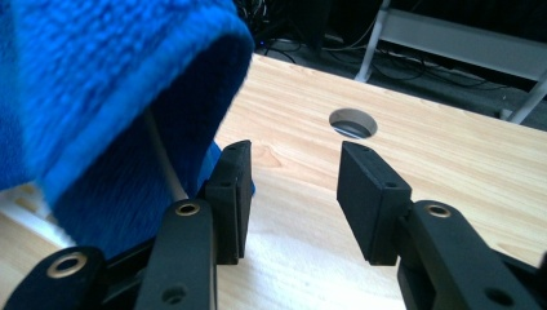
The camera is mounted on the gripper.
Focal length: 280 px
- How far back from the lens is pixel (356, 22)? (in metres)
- Looks like 1.707 m.
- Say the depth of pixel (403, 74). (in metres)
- I'd estimate 1.640 m.
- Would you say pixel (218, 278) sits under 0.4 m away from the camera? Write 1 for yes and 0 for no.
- 1
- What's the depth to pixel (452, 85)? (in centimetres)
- 157.4 cm, roughly.
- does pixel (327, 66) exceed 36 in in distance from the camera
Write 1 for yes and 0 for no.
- 1
